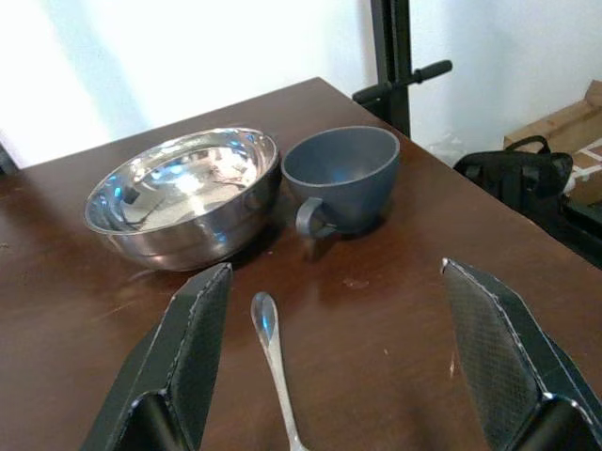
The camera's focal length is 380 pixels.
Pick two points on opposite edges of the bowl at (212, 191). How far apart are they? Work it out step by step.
Actual size: about 14.8 cm
Endpoints: (104, 242), (278, 161)
Apparent size = sqrt((278 - 104)^2 + (242 - 161)^2) = 192 px
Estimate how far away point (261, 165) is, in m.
0.343
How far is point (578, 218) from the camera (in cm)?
100.8
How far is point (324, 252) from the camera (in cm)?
30.5
